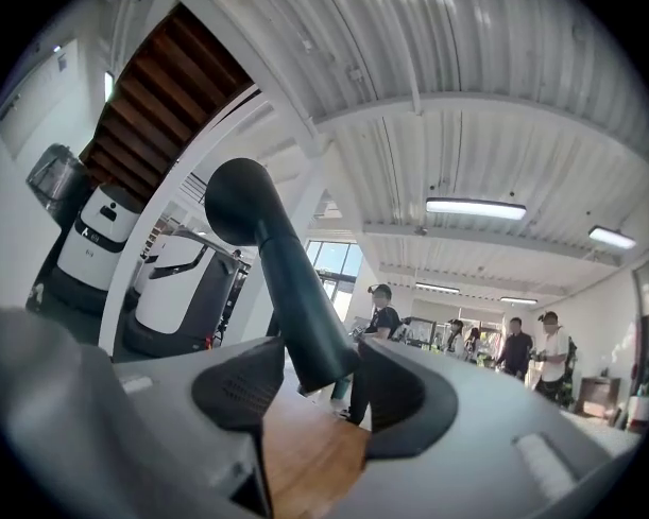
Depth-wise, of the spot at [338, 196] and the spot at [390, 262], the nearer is the spot at [338, 196].
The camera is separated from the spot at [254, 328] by 1.11 m.
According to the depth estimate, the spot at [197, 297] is 1.08 m from the camera.
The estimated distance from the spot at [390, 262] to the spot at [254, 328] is 3.94 m.
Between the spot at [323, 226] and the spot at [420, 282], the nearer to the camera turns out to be the spot at [420, 282].
